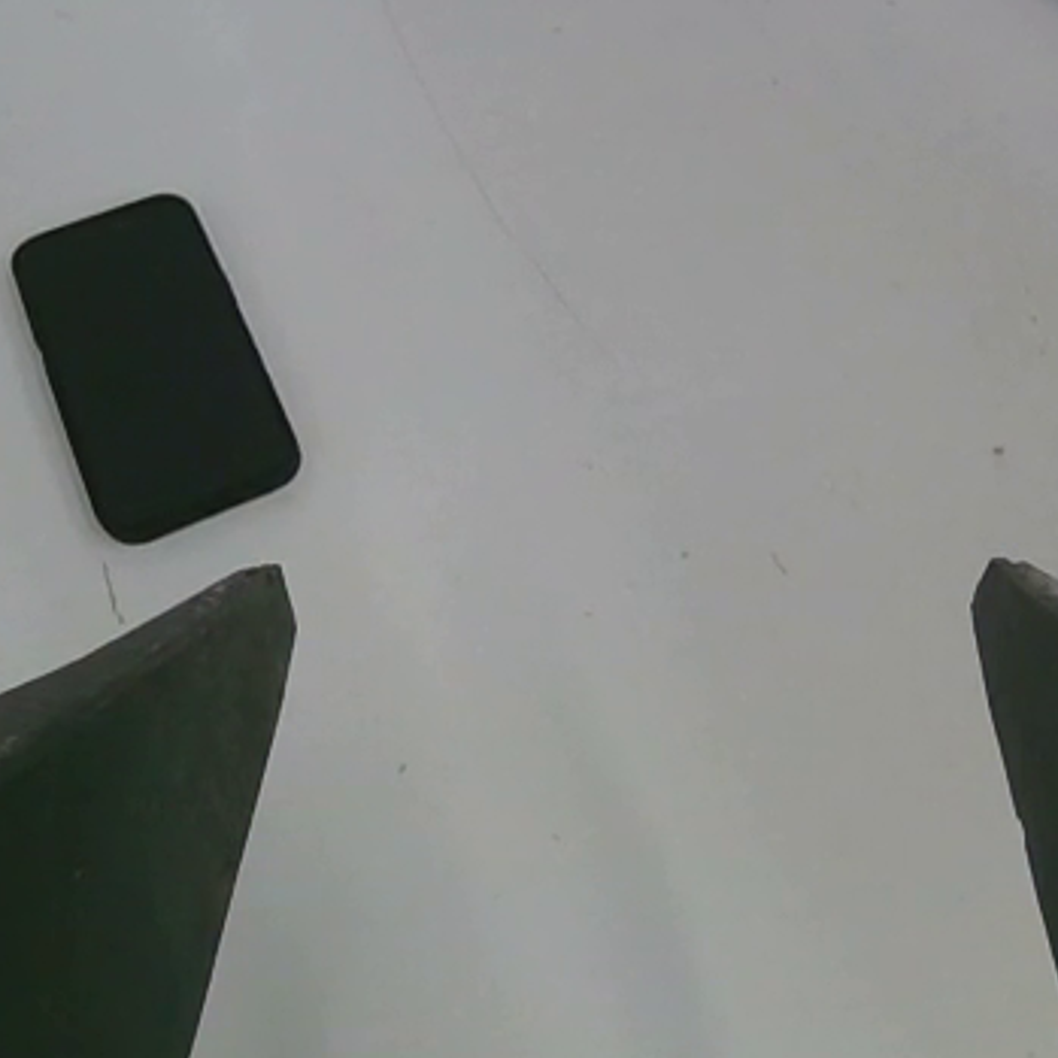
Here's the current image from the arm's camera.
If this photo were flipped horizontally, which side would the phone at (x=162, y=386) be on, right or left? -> right
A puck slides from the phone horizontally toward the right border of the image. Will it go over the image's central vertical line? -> yes
